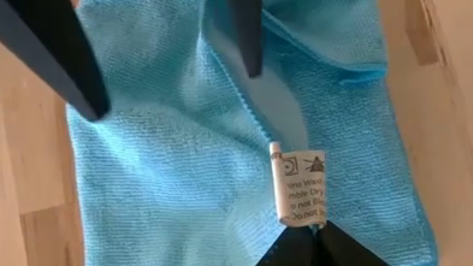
Which would the camera see as farther away: the white care tag at (297, 166) or the towel at (183, 228)?
Answer:
the towel
Okay, and how long is the white care tag at (297, 166)?
Answer:
18mm
What's the as-the-crow-flies distance from the towel at (183, 228) to the white care tag at (297, 166)?
Answer:
129mm
open gripper how much for the white care tag at (297, 166)?
Answer:
13mm
